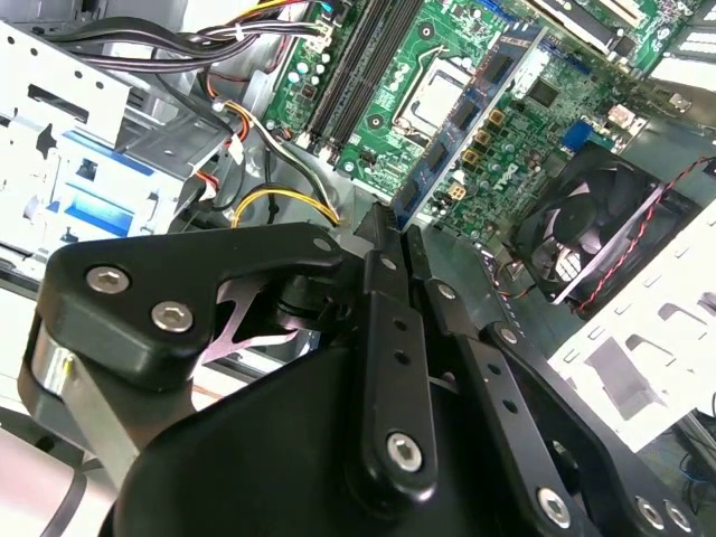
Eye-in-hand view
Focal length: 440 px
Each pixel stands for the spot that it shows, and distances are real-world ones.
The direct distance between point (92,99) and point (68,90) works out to 1.1 cm.
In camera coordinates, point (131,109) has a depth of 26.7 cm.
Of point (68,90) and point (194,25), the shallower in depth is point (68,90).
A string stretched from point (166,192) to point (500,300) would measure 25.2 cm.
